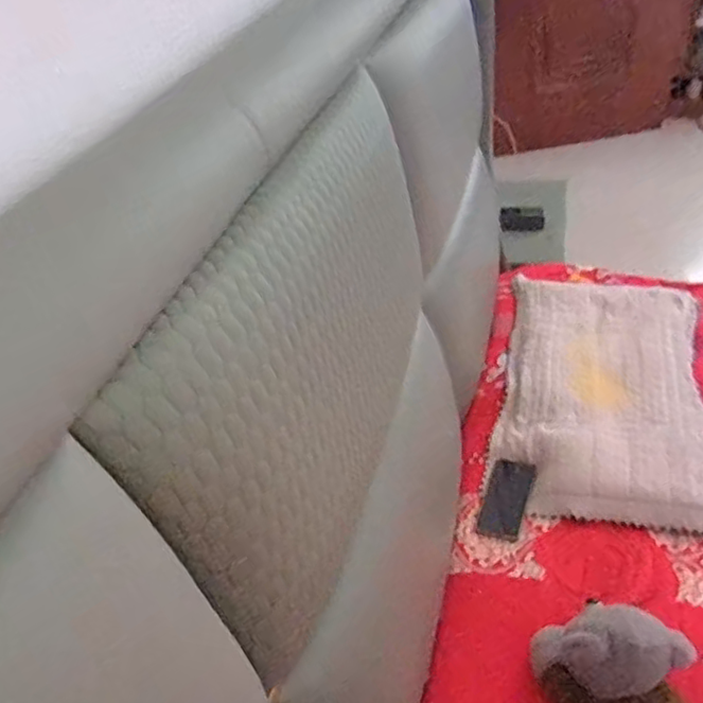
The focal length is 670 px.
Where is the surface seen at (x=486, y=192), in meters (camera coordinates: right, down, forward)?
(0.303, -0.357, 1.515)

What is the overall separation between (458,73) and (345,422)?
0.956 meters

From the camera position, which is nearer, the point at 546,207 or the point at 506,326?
the point at 506,326

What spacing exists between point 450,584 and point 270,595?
0.544m

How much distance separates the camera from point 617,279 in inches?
64.04

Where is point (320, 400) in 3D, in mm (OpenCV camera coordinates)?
(-28, 44, 602)

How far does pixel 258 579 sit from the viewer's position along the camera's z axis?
1.747 feet

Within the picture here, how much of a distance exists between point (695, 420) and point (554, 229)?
2.727 feet

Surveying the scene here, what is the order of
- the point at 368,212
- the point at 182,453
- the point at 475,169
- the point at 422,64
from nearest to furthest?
the point at 182,453 < the point at 368,212 < the point at 422,64 < the point at 475,169

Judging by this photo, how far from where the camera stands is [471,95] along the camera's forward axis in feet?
4.620

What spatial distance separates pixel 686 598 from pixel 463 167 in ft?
2.993

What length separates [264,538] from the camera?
1.723 feet

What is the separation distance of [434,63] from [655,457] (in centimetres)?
83.4

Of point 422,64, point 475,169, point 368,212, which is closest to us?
point 368,212

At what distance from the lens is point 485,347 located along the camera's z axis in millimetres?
1437

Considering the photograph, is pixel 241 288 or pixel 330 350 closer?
pixel 241 288

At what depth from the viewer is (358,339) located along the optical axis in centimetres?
69.1

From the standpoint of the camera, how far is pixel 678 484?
1094mm

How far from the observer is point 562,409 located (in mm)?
1239

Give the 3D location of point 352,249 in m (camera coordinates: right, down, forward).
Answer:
(0.001, -0.104, 0.690)

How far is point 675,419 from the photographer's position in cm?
121.8

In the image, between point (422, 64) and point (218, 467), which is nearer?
point (218, 467)

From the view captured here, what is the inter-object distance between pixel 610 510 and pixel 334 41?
82.3 centimetres
